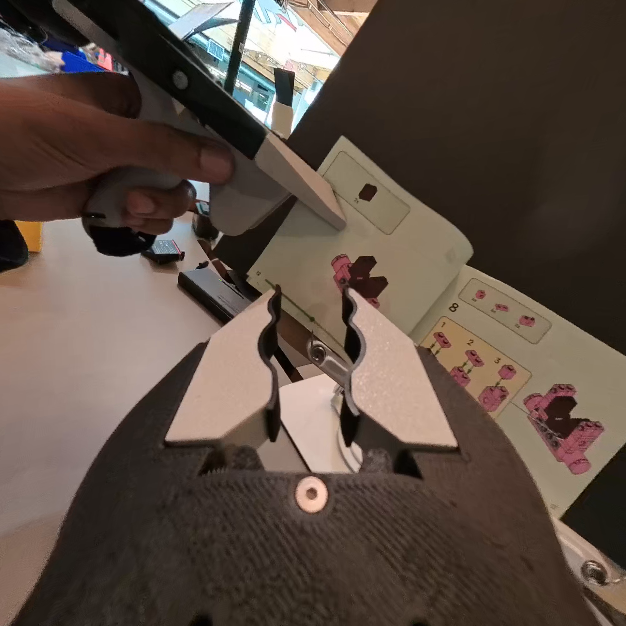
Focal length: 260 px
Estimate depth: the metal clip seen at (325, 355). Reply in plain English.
That's 0.187 m.
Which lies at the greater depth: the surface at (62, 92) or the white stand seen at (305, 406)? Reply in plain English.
The white stand seen at (305, 406), I'd say.
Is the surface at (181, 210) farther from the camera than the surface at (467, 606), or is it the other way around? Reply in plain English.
I'd go with the surface at (181, 210).
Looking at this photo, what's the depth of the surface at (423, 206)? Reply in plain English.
The camera is 0.152 m from the surface at (423, 206).
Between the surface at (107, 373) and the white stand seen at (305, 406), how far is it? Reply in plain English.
Roughly 0.212 m.
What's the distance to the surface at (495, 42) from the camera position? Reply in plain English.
The depth is 0.180 m.
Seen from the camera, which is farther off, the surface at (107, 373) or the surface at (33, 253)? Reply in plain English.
the surface at (33, 253)
